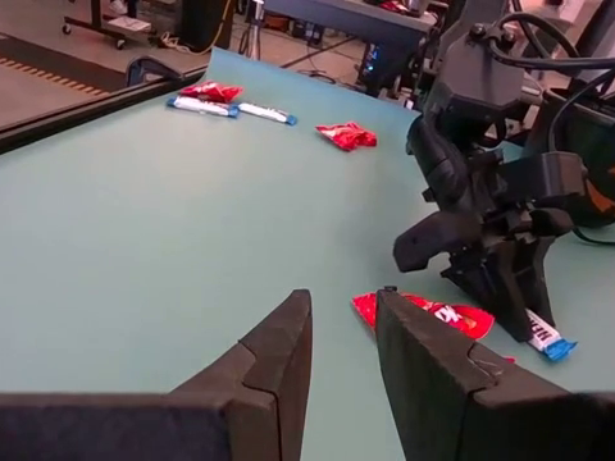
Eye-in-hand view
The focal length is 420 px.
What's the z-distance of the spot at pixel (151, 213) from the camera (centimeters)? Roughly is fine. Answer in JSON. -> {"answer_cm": 35}
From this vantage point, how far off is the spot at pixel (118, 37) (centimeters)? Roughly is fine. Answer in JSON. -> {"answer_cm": 388}
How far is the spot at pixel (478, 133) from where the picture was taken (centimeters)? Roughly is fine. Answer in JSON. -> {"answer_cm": 33}
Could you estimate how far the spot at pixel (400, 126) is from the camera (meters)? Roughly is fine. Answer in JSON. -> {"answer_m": 0.70}
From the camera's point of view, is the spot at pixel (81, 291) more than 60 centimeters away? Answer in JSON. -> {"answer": false}
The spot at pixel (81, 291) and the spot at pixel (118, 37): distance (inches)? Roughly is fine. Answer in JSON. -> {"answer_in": 172}
